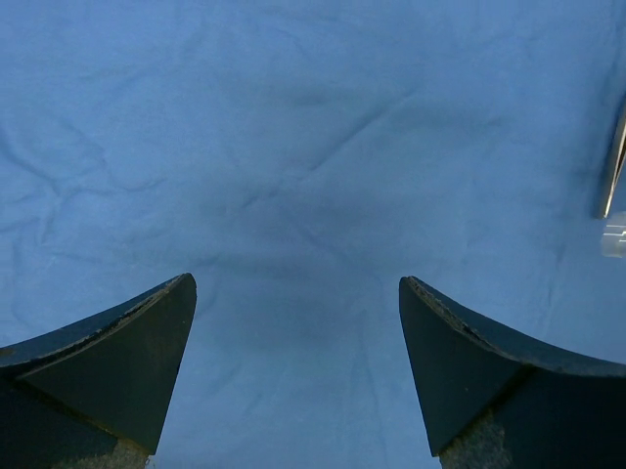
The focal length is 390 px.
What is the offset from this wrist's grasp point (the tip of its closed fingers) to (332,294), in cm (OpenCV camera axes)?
(2.1, 2.5, 14.4)

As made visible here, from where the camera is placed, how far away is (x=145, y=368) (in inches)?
4.13

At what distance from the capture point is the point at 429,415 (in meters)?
0.113

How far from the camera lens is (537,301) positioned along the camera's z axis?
0.323 metres

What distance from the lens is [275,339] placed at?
29.4 cm

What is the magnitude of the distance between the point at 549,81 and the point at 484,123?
6.0cm

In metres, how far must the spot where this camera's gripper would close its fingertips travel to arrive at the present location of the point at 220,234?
0.138

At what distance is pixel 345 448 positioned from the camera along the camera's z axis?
0.322m

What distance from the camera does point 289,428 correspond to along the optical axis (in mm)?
310

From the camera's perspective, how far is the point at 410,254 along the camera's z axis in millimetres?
298

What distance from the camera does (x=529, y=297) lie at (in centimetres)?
32.2

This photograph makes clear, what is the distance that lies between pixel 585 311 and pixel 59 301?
0.421 metres

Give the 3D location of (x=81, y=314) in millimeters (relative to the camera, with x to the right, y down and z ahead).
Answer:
(-161, 53, 268)

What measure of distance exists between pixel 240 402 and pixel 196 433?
0.042m

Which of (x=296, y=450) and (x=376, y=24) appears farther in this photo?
(x=296, y=450)

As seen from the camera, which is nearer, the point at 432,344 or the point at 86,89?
the point at 432,344

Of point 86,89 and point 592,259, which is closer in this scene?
point 86,89

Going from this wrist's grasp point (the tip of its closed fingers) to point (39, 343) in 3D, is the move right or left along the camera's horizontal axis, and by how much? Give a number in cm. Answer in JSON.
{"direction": "left", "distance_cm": 5.3}

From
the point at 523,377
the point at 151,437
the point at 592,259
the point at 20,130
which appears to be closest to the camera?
the point at 523,377

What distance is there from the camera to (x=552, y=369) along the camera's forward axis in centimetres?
6.0

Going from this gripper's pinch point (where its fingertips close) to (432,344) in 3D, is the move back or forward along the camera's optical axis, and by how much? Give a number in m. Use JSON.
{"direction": "back", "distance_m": 0.040}

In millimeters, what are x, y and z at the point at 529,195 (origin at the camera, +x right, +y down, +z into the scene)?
(174, -34, 304)

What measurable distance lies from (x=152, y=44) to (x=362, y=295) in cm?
22.7

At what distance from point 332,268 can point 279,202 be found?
6.3cm

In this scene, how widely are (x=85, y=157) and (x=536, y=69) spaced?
32.8 cm

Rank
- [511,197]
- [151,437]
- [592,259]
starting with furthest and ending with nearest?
[592,259]
[511,197]
[151,437]

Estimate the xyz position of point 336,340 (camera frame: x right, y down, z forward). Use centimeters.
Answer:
(2.0, 8.0, 30.2)
